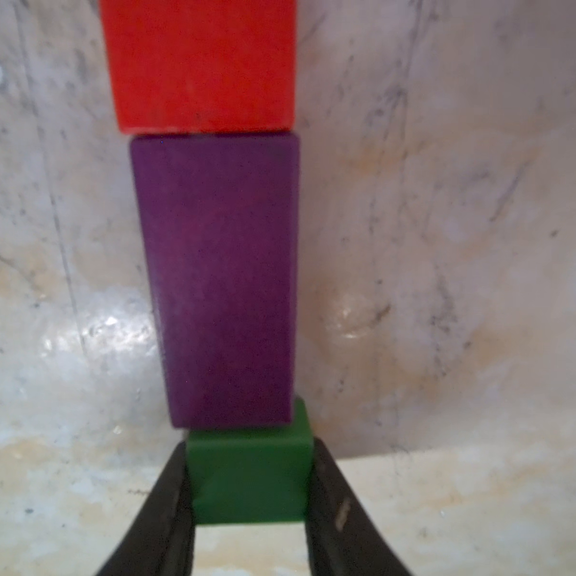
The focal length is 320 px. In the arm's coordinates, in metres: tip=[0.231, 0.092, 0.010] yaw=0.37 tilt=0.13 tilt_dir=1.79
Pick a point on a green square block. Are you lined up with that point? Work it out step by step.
Green square block: pixel (248, 466)
Spot straight below the gripper: (246, 468)
Offset right in the image ≈ 0.001 m
Offset up in the image ≈ 0.013 m
Image right, in the arm's axes = (cos(yaw), sin(yaw)) = (cos(0.37), sin(0.37)) = (0.932, 0.362)
Image up, in the arm's axes = (-sin(yaw), cos(yaw)) = (-0.362, 0.932)
Move = offset right · image right + offset up · image up = 0.001 · (0.932, 0.362) + 0.013 · (-0.362, 0.932) = (-0.004, 0.012) m
New position = tip + move = (0.231, 0.092) + (-0.004, 0.012) = (0.227, 0.104) m
Distance to move = √((-0.004)² + 0.012²) = 0.013 m
Lined up (within 0.02 m)? 0.013 < 0.02, so yes
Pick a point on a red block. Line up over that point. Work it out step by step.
Red block: pixel (216, 92)
Spot straight below the gripper: (246, 468)
Offset right in the image ≈ -0.005 m
Offset up in the image ≈ 0.089 m
Image right, in the arm's axes = (cos(yaw), sin(yaw)) = (cos(0.37), sin(0.37)) = (0.932, 0.362)
Image up, in the arm's axes = (-sin(yaw), cos(yaw)) = (-0.362, 0.932)
Move = offset right · image right + offset up · image up = -0.005 · (0.932, 0.362) + 0.089 · (-0.362, 0.932) = (-0.037, 0.081) m
New position = tip + move = (0.231, 0.092) + (-0.037, 0.081) = (0.194, 0.173) m
Distance to move = √((-0.037)² + 0.081²) = 0.089 m
Lined up before moving (within 0.02 m)? 0.089 ≥ 0.02, so no
